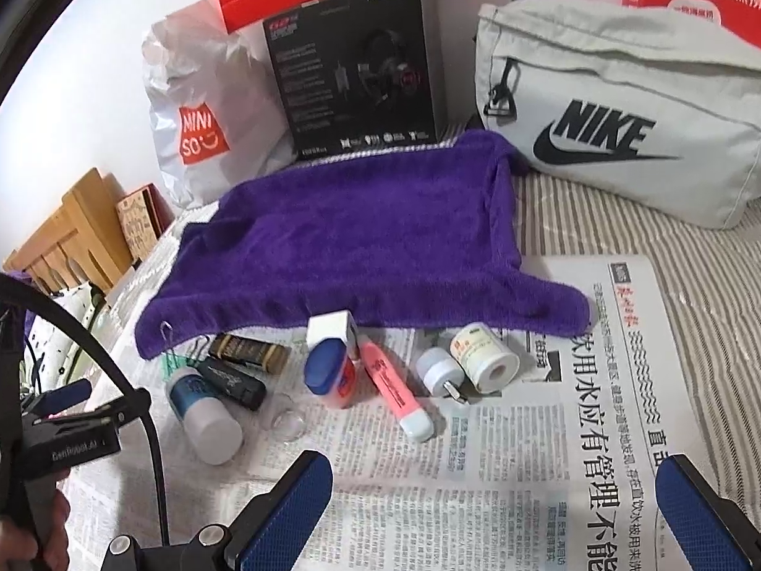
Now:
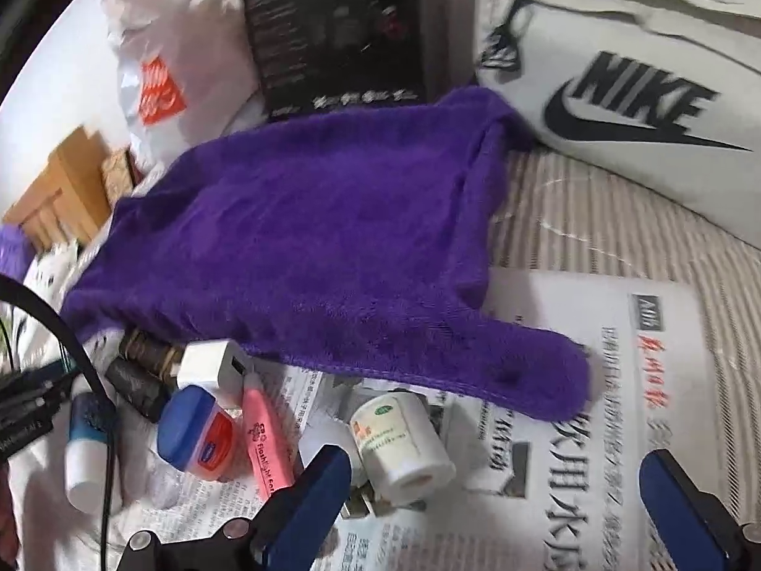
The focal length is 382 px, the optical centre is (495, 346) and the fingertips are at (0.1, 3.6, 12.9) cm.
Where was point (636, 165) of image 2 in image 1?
[604, 179]
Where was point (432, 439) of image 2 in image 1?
[504, 345]
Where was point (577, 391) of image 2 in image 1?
[583, 319]
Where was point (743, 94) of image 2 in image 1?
[675, 119]
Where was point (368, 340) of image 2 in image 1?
[452, 299]
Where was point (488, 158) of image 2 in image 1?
[503, 183]
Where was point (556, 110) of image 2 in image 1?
[543, 144]
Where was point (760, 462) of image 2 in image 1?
[708, 356]
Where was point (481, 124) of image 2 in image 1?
[492, 159]
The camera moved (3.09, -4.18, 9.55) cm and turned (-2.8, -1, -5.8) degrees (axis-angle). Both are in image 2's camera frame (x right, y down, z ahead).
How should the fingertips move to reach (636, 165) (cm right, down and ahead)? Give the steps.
Match in image 1: (604, 179)
Lens distortion: too large to triangulate
Estimated depth ≈ 22.9 cm
Right of the camera ≈ 9.7 cm
Down from the camera ≈ -12.5 cm
From the fingertips = (right, down, depth) - fingertips = (9.7, -12.5, 22.9) - (0.1, 3.6, 12.9) = (9.6, -16.1, 10.0) cm
Between the fingers? no
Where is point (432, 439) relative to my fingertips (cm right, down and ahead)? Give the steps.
Match in image 1: (504, 345)
Lens distortion: small
Corrected for the turn = (504, 345) rotated by (2.8, 1, 5.8) degrees = (512, 328)
Shift in y = 328 - 439 = -111 px
Pixels from centre = 328 - 346 = -18 px
Depth = (focal length × move down - pixels from centre × move ahead) / shift = (382 × (-4.18) - (-18) × 9.55) / (-111) = (-1596.76 - (-171.9)) / (-111) = -1424.86 / (-111) = 12.8 cm
Right of the camera = (x - centre x) × depth / focal length = (432 - 495) × 12.8 / 382 = -2.1 cm
Down from the camera = (y - centre y) × depth / focal length = (439 - 346) × 12.8 / 382 = 3.1 cm
From the fingertips = (right, down, depth) - fingertips = (-2.1, 3.1, 12.8) - (0.1, 3.6, 12.9) = (-2.2, -0.5, -0.1) cm
Between the fingers? maybe
